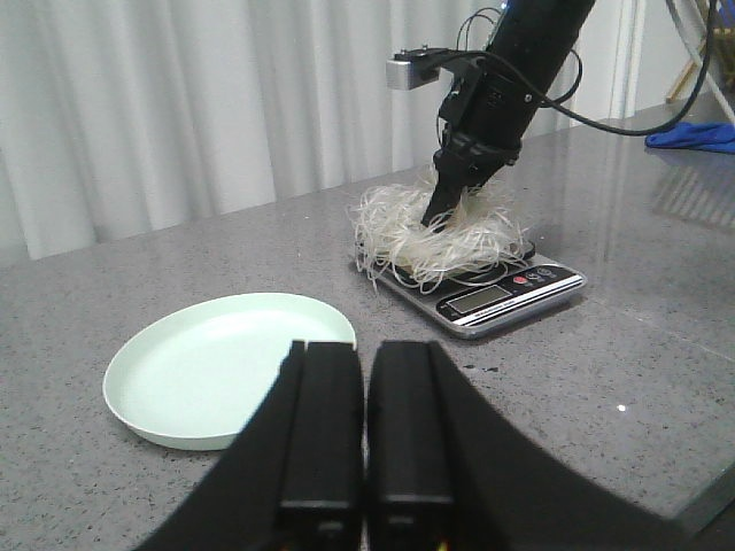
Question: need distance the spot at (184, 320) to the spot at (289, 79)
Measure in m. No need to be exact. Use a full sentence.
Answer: The spot at (184, 320) and the spot at (289, 79) are 0.47 metres apart.

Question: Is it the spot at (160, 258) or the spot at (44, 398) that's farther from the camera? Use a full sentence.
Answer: Comparing the spot at (160, 258) with the spot at (44, 398), the object at greater depth is the spot at (160, 258).

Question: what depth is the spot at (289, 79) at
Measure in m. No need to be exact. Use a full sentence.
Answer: The spot at (289, 79) appears at a camera distance of 0.84 metres.

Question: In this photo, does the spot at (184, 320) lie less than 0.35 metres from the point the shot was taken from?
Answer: No

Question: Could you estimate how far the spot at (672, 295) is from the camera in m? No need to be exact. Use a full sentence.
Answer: By my estimate, the spot at (672, 295) is 0.50 metres from the camera.

